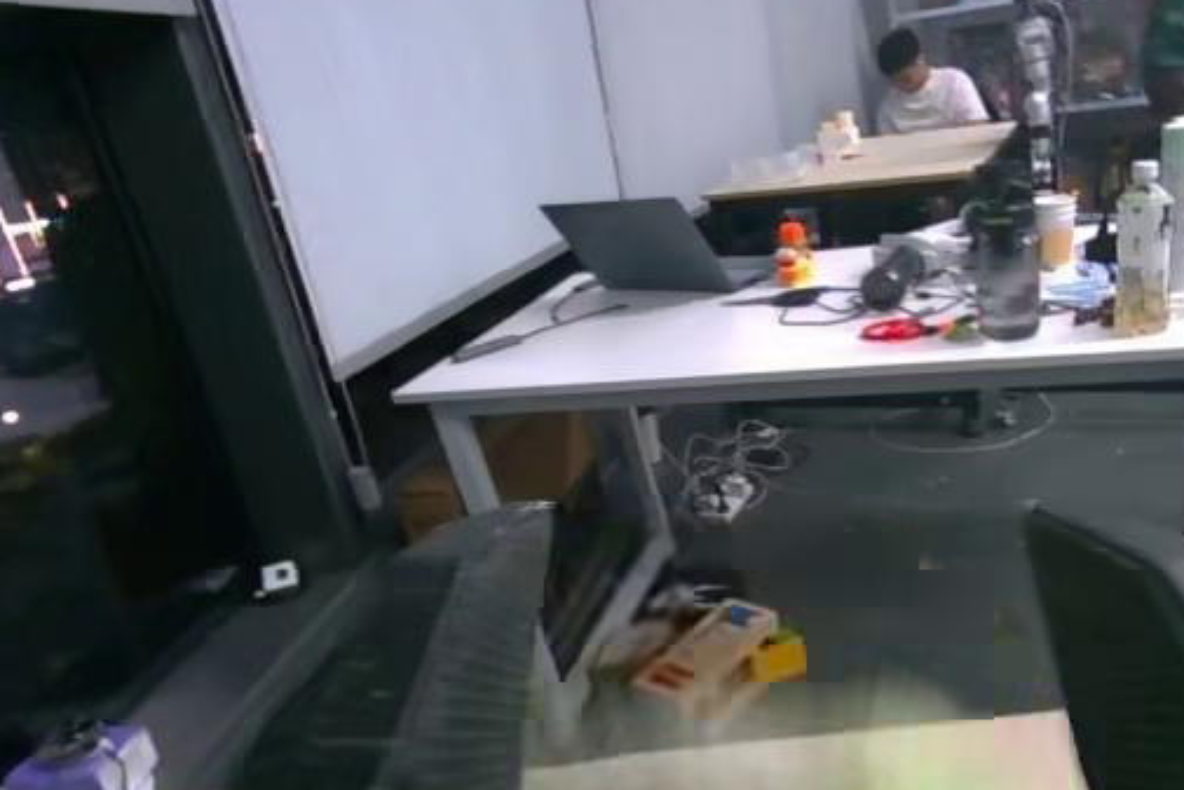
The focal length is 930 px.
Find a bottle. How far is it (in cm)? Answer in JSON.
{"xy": [1145, 223], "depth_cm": 103.1}
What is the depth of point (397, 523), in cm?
148.2
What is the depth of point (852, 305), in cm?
137.5
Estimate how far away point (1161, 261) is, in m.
1.047
